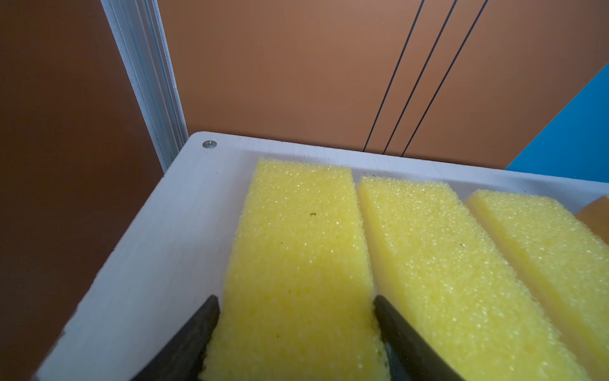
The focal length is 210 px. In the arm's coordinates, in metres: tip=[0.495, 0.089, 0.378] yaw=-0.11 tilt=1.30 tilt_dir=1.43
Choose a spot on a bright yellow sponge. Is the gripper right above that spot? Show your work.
Bright yellow sponge: at (445, 277)
Where the gripper would land: (291, 322)
Error right in the image: about 0.075 m
Error up in the image: about 0.014 m
Image right, in the arm's axes = (cos(yaw), sin(yaw)) = (cos(-0.11), sin(-0.11)) = (0.994, -0.110)
Image up, in the arm's axes = (-sin(yaw), cos(yaw)) = (0.110, 0.994)
Move = error right * image right + error up * image up = 0.075 * (0.994, -0.110) + 0.014 * (0.110, 0.994) = (0.076, 0.006) m
Goal = tip + move = (0.495, 0.089) + (0.076, 0.006) = (0.571, 0.095) m
Length of the move = sqrt(0.076^2 + 0.006^2) = 0.076 m
Lined up (within 0.02 m)? 0.076 >= 0.02, so no
